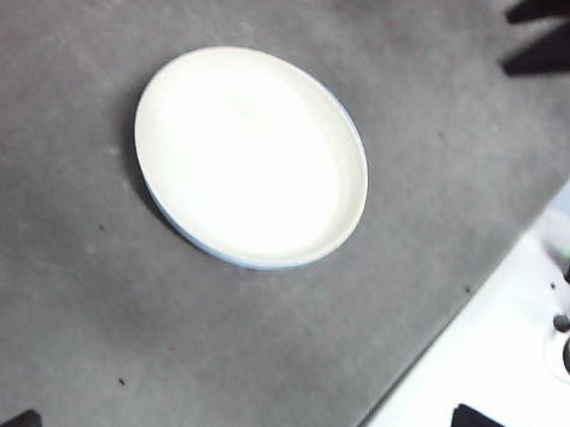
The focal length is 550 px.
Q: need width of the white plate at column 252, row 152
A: around 20.1 cm
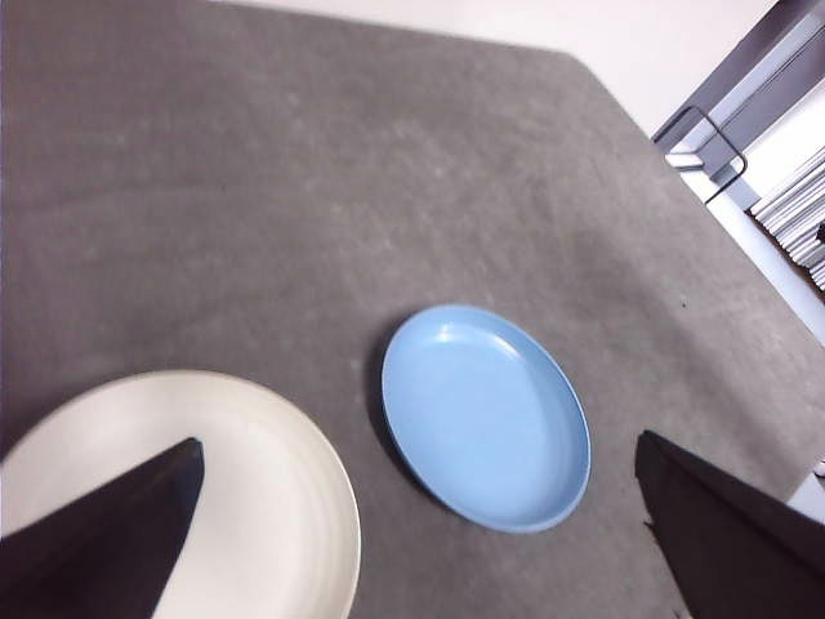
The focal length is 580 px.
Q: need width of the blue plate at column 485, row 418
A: around 19.9 cm
